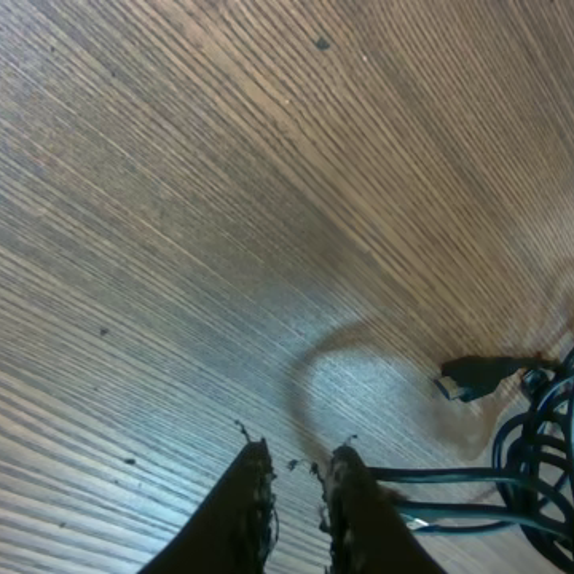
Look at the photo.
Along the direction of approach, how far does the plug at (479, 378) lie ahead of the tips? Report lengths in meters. roughly 0.162 m
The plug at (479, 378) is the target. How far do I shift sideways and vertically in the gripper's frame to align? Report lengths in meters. right 0.096 m, down 0.097 m
